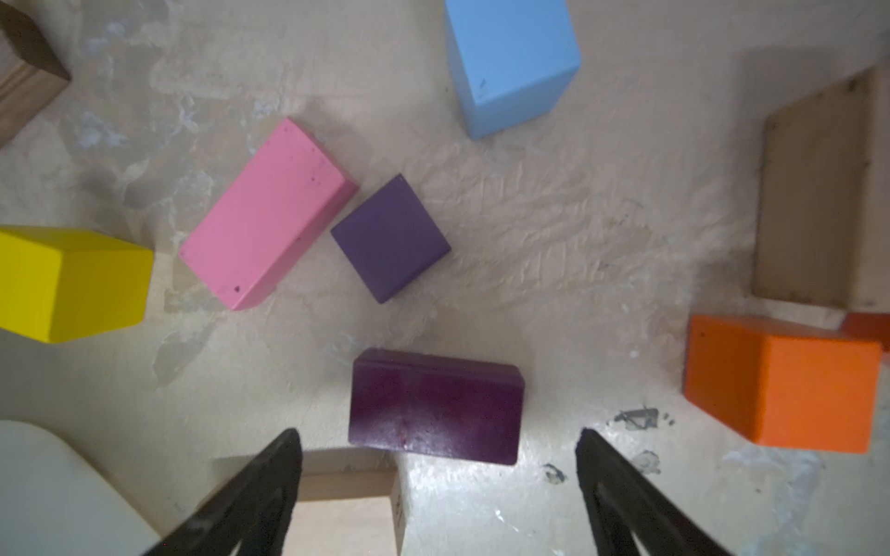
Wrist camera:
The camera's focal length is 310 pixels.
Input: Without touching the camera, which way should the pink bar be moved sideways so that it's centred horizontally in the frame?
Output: right
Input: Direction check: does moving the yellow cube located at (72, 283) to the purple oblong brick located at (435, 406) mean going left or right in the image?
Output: right
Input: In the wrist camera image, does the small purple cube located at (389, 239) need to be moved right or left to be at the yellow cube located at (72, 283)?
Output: left
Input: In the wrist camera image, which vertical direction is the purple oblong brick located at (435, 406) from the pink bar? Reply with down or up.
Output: down
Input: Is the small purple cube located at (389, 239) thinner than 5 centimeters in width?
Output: yep
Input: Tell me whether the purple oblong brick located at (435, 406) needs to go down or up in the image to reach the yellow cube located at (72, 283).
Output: up
